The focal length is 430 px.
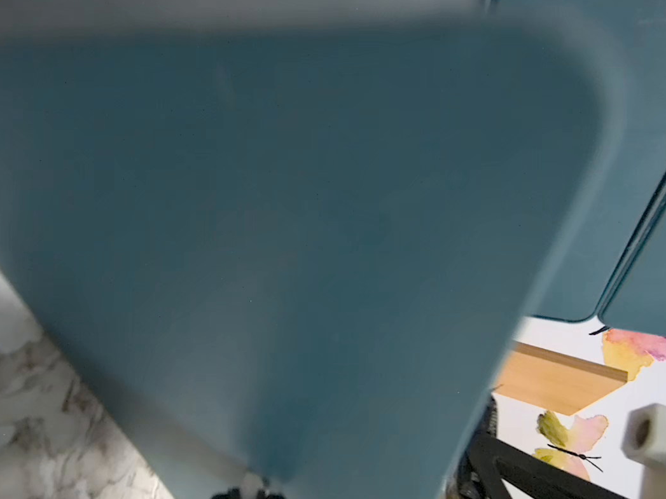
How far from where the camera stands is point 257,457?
89mm

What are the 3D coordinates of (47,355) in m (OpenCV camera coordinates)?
(-0.052, 0.018, 0.069)

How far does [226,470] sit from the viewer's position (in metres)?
0.10

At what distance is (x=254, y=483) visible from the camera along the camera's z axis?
89 millimetres

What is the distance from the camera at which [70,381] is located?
0.247ft

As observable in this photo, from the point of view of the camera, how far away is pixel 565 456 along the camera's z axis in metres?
0.66

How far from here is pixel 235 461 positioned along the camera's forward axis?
9.1cm

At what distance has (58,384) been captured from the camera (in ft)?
0.24

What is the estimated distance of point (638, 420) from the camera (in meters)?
0.31

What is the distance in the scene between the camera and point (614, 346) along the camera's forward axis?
28.14 inches
